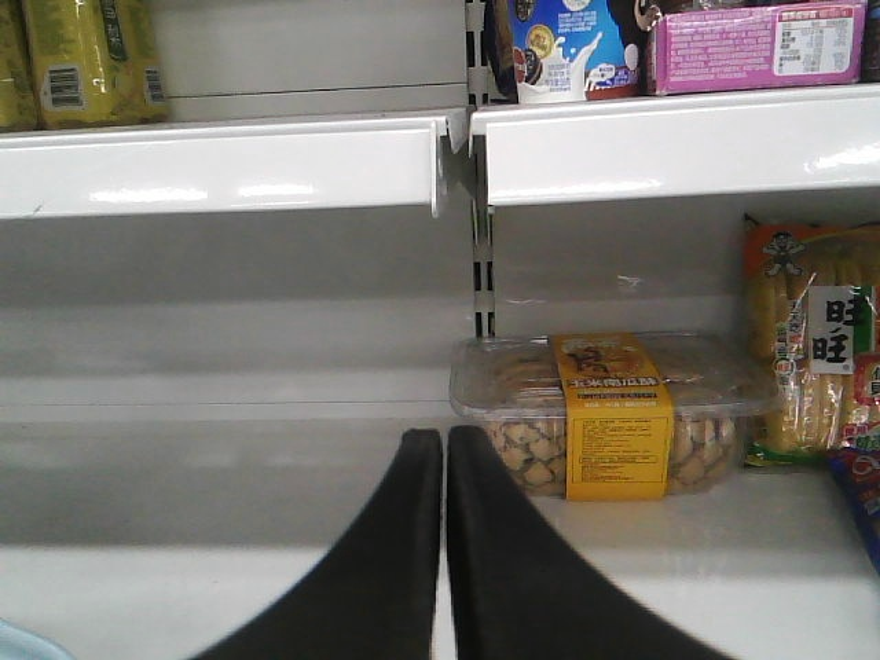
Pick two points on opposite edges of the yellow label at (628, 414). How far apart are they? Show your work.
True span ≈ 7.3 cm
Endpoints: (567, 421), (672, 410)
Apparent span = sqrt((672 - 567)^2 + (421 - 410)^2) = 106 px
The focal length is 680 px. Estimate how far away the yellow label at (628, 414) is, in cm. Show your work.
Depth = focal length * true span / apparent span = 680 * 7.3 / 106 = 46.8 cm
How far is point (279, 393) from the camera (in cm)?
68.9
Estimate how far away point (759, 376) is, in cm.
51.5
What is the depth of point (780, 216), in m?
0.573
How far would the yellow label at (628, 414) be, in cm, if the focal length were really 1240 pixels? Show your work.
Depth = focal length * true span / apparent span = 1240 * 7.3 / 106 = 85.4 cm
